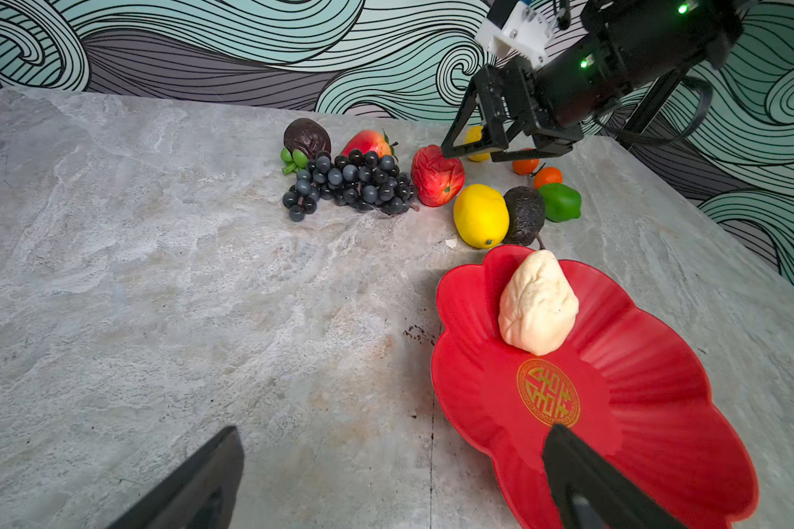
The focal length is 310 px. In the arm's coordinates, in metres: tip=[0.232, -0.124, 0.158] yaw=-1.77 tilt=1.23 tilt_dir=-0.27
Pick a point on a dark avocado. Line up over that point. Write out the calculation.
Dark avocado: at (525, 201)
Spot straight below the gripper: (344, 512)
Offset right in the image ≈ 0.194 m
Offset up in the image ≈ 0.290 m
Image right, in the arm's axes = (cos(yaw), sin(yaw)) = (cos(-1.77), sin(-1.77)) = (-0.198, -0.980)
Image up, in the arm's axes = (-sin(yaw), cos(yaw)) = (0.980, -0.198)
Move = offset right · image right + offset up · image up = 0.194 · (-0.198, -0.980) + 0.290 · (0.980, -0.198) = (0.246, -0.248) m
Target = tip + move = (0.232, -0.124) + (0.246, -0.248) = (0.478, -0.372) m
Length of the move = √(0.246² + (-0.248)²) = 0.349 m
Lined up before the move (within 0.02 m)? 0.349 ≥ 0.02, so no
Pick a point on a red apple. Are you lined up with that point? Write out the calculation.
Red apple: at (438, 174)
Spot straight below the gripper: (344, 512)
Offset right in the image ≈ 0.083 m
Offset up in the image ≈ 0.316 m
Image right, in the arm's axes = (cos(yaw), sin(yaw)) = (cos(-1.77), sin(-1.77)) = (-0.198, -0.980)
Image up, in the arm's axes = (-sin(yaw), cos(yaw)) = (0.980, -0.198)
Move = offset right · image right + offset up · image up = 0.083 · (-0.198, -0.980) + 0.316 · (0.980, -0.198) = (0.293, -0.144) m
Target = tip + move = (0.232, -0.124) + (0.293, -0.144) = (0.525, -0.268) m
Length of the move = √(0.293² + (-0.144)²) = 0.326 m
Lined up (within 0.02 m)? 0.326 ≥ 0.02, so no
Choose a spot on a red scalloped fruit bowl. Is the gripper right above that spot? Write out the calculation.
Red scalloped fruit bowl: at (620, 384)
Spot straight below the gripper: (344, 512)
Offset right in the image ≈ 0.256 m
Offset up in the image ≈ 0.093 m
Image right, in the arm's axes = (cos(yaw), sin(yaw)) = (cos(-1.77), sin(-1.77)) = (-0.198, -0.980)
Image up, in the arm's axes = (-sin(yaw), cos(yaw)) = (0.980, -0.198)
Move = offset right · image right + offset up · image up = 0.256 · (-0.198, -0.980) + 0.093 · (0.980, -0.198) = (0.040, -0.269) m
Target = tip + move = (0.232, -0.124) + (0.040, -0.269) = (0.272, -0.393) m
Length of the move = √(0.040² + (-0.269)²) = 0.272 m
Lined up (within 0.02 m)? 0.272 ≥ 0.02, so no
